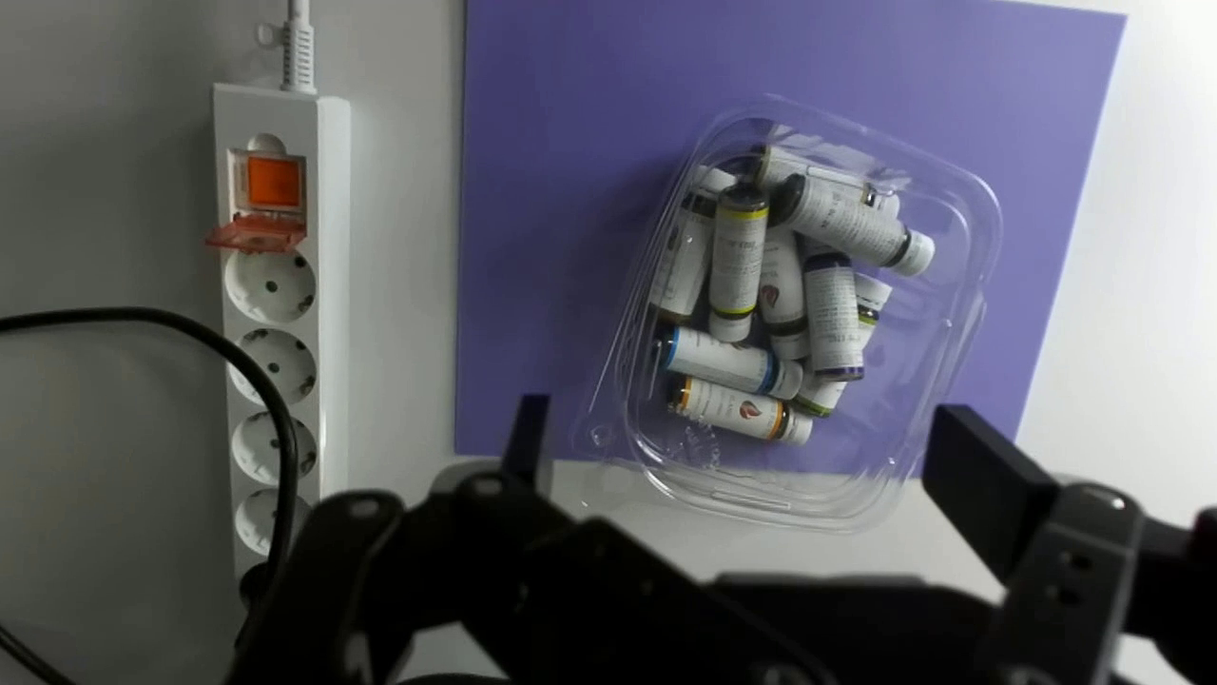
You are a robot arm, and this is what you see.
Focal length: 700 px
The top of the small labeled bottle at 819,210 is 4.9 centimetres above the work surface.
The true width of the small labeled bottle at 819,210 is 2.4 centimetres.
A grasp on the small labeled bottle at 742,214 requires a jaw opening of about 2.3 centimetres.
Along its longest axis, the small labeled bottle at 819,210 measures 8.3 centimetres.
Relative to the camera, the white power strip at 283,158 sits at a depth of 30.8 centimetres.
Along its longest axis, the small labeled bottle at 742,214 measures 8.1 centimetres.
